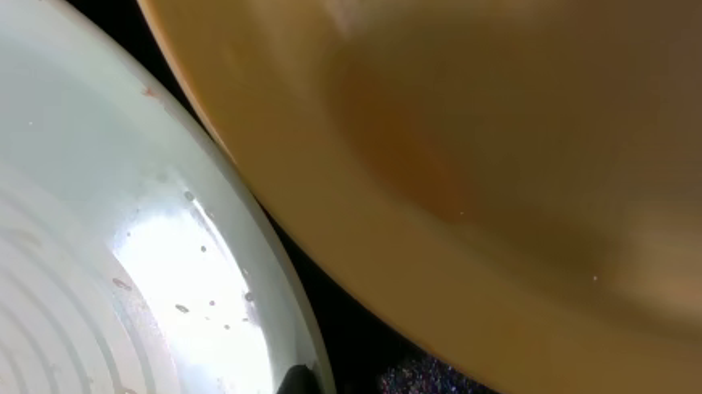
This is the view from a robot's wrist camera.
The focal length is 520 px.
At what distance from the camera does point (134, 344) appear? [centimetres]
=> 10
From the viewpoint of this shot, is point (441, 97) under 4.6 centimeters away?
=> no
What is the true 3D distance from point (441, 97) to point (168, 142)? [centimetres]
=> 5
